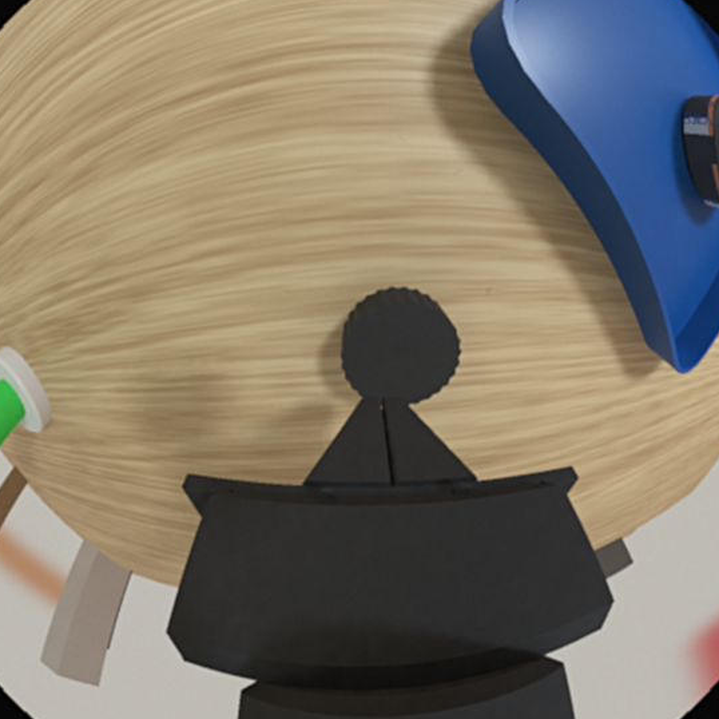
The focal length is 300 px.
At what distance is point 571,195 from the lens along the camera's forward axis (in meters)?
0.11

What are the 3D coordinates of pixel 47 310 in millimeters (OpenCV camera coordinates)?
(-220, -34, 129)

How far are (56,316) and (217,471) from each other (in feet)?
0.56

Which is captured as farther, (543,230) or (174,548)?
(174,548)

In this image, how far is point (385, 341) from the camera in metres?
0.13

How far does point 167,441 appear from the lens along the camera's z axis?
18.9cm

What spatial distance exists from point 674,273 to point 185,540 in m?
0.56

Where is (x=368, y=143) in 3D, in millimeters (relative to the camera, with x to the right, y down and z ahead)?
(4, -89, 103)

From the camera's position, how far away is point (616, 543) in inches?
53.18

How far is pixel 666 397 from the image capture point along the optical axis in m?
0.19

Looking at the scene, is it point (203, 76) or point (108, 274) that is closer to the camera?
point (203, 76)

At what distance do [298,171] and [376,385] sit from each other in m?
0.10

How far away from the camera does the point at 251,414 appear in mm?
175

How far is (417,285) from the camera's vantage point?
0.448 feet

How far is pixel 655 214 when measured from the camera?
4.15 inches

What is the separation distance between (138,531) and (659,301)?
1.882 feet

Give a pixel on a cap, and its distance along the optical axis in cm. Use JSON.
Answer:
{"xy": [398, 346], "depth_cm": 13.0}

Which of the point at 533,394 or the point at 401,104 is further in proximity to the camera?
the point at 533,394
